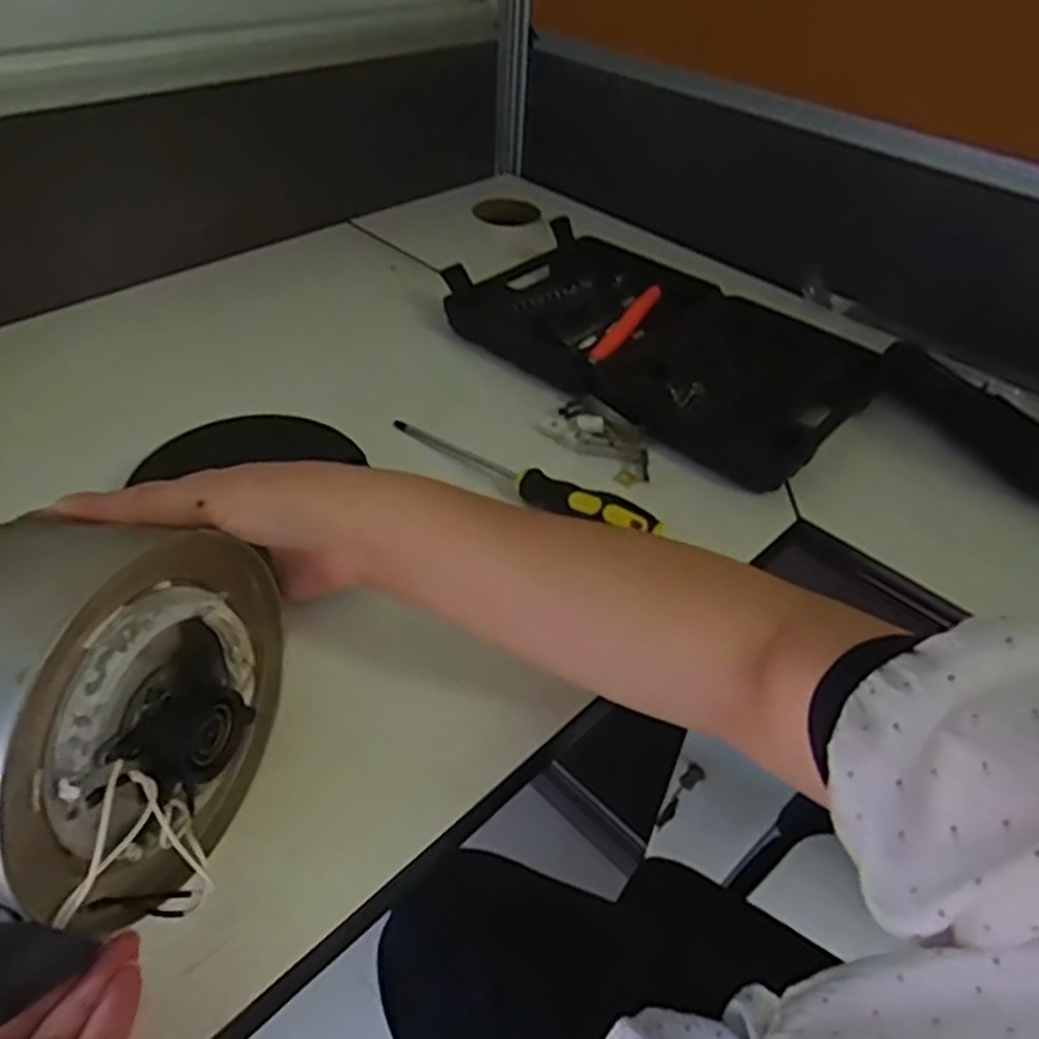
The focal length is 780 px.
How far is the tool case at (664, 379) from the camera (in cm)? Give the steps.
Opposite edges: (448, 268), (816, 452)
True span ≈ 36.0 cm
Span in the image = sqrt((816 - 448)^2 + (452 - 268)^2) = 411 px
Distance from the camera = focal length * true span / span in the image = 780 * 36.0 / 411 = 68.3 cm
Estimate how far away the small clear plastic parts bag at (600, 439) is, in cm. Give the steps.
Opposite edges: (547, 415), (649, 481)
True span ≈ 9.1 cm
Span in the image = sqrt((649 - 547)^2 + (481 - 415)^2) = 121 px
Distance from the camera = focal length * true span / span in the image = 780 * 9.1 / 121 = 58.7 cm
